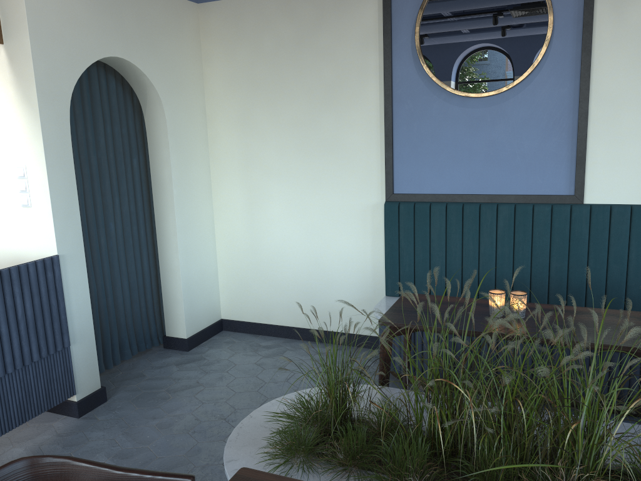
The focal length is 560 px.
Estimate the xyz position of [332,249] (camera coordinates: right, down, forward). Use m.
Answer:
(0.09, 0.07, 4.29)

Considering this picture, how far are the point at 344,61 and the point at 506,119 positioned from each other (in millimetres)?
1204

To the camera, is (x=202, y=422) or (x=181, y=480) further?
(x=202, y=422)

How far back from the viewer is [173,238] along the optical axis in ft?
13.9

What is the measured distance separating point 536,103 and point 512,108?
15cm

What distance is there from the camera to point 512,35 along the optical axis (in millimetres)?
3497

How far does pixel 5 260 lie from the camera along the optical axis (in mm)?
3404

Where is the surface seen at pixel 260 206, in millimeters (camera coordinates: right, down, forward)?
(-480, -274, 4462)

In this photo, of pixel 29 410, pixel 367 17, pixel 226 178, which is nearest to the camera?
pixel 29 410

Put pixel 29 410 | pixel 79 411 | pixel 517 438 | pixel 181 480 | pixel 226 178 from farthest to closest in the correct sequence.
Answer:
pixel 226 178 > pixel 79 411 > pixel 29 410 > pixel 517 438 > pixel 181 480

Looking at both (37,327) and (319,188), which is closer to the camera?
(37,327)

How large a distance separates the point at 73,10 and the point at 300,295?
8.26 ft

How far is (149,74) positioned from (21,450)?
8.16ft

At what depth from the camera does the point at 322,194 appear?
423 centimetres

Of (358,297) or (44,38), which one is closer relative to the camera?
(44,38)

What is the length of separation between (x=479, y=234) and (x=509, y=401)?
2.09 metres

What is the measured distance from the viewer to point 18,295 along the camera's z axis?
2967 millimetres

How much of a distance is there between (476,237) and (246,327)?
2.08 m

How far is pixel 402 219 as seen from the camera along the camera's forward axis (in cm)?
394

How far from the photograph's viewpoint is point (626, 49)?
3.28m

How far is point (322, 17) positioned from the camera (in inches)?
156

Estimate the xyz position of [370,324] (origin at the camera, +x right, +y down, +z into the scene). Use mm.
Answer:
(384, 649, 4282)

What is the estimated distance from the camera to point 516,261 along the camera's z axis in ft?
12.1
